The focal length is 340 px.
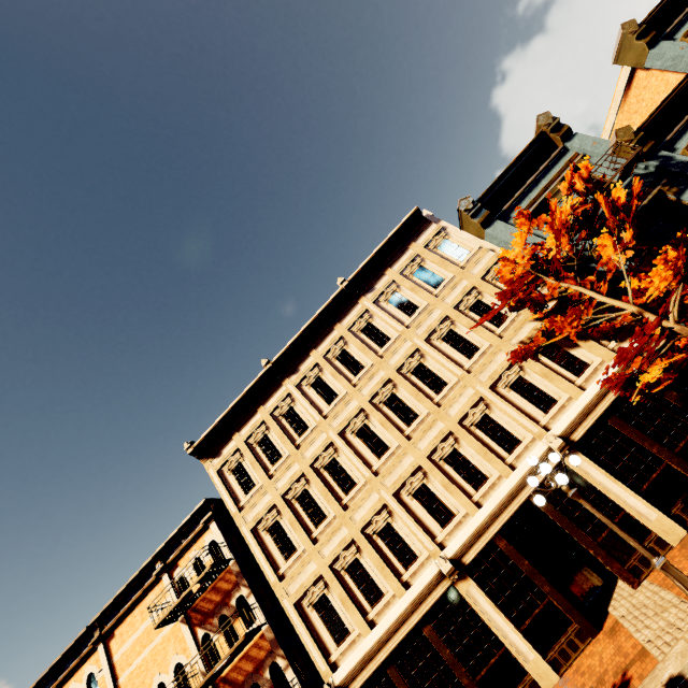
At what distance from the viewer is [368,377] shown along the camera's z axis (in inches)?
547

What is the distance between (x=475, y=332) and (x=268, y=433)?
947 cm

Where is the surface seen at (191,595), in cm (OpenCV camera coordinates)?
(-642, 1060, 1452)

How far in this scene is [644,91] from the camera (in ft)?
51.0

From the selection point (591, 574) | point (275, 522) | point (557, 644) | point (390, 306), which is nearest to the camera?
point (557, 644)

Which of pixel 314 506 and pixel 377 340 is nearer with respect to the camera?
pixel 314 506

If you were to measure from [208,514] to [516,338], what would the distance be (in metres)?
14.6

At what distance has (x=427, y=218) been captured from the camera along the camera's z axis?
51.7ft

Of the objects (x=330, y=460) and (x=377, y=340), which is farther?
(x=377, y=340)

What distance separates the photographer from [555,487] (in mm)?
8047

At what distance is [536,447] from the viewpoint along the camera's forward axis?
1078 centimetres

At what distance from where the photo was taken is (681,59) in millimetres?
13727

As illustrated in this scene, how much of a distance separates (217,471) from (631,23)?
1013 inches

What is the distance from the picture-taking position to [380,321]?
14.9 metres

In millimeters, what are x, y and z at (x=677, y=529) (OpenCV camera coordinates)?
(8718, 4843, 8984)

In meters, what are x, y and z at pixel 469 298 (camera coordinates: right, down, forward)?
(4.98, -1.82, 13.67)

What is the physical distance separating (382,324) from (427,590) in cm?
946

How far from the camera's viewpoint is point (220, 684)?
1265 cm

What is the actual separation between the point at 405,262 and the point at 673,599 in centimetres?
1283

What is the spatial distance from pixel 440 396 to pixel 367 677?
28.9 ft

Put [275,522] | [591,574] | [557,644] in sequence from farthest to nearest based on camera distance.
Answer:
[275,522]
[591,574]
[557,644]

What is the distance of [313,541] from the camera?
12.5 meters

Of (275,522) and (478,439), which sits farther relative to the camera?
(275,522)
